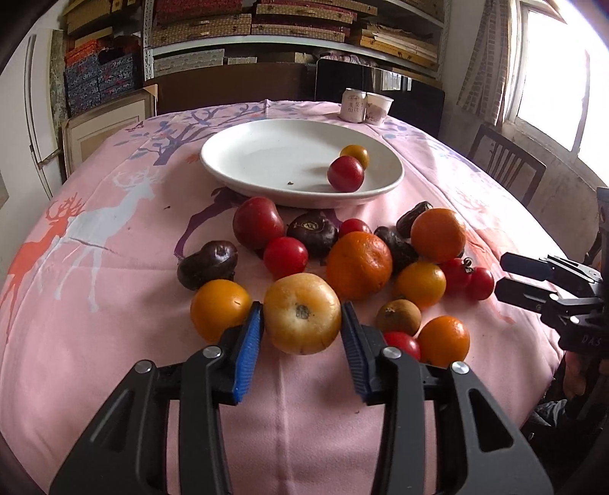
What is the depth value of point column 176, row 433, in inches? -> ~3.2 in
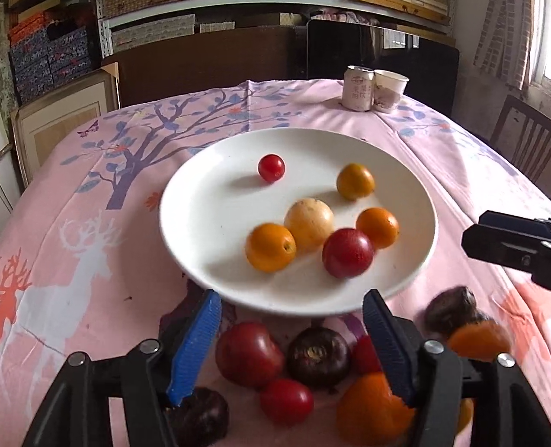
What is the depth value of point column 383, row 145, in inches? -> ~15.1 in
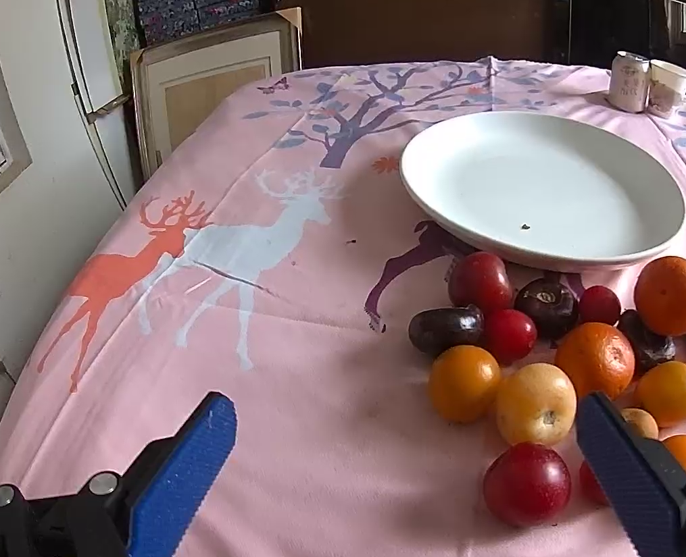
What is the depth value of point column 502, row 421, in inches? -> ~6.9 in
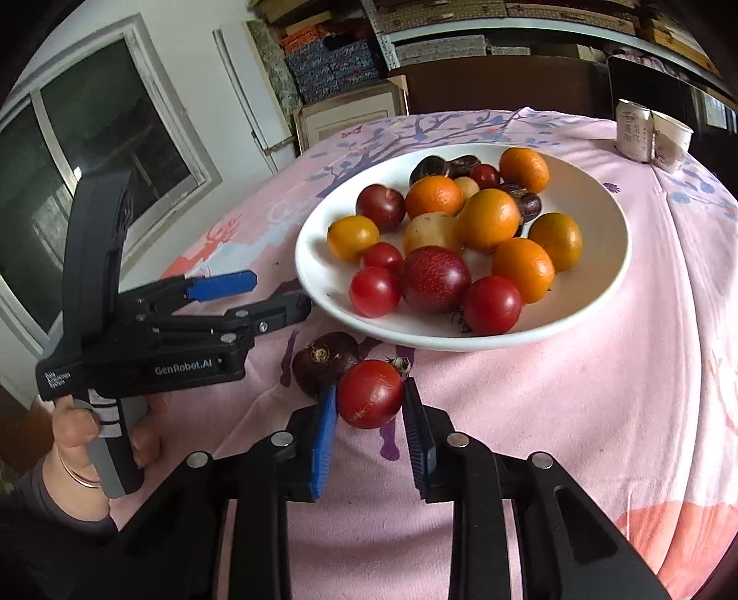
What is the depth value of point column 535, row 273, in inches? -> ~5.0 in
